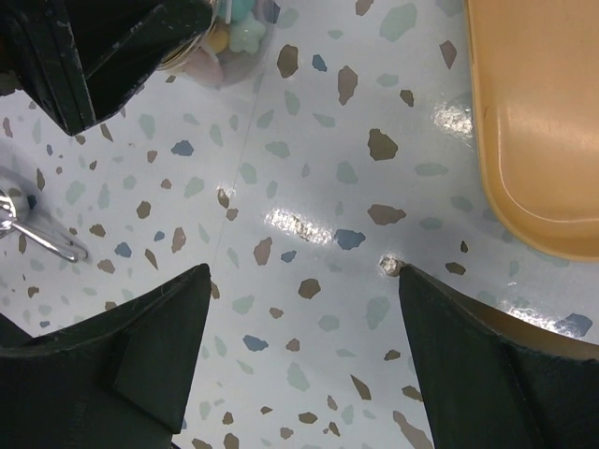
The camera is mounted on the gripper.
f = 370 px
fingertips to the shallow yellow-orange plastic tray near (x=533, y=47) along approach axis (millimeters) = 92
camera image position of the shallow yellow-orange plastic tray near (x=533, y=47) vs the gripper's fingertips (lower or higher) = higher
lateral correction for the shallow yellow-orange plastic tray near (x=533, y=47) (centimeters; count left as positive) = -10.7
